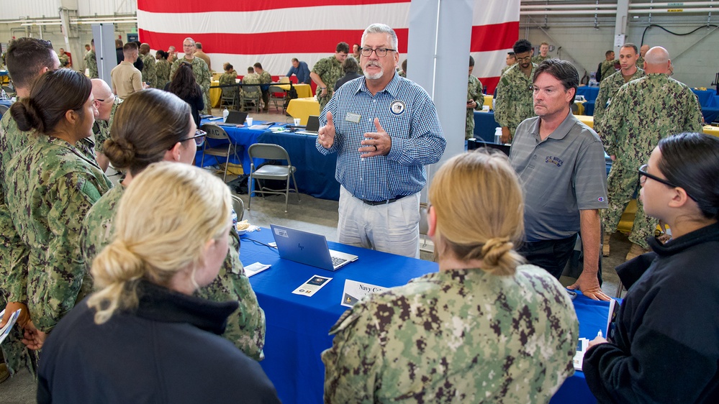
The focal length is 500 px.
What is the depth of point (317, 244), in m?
2.11
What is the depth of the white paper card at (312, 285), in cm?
194.9
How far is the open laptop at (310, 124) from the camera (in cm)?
564.8
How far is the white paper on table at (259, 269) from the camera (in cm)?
211.1
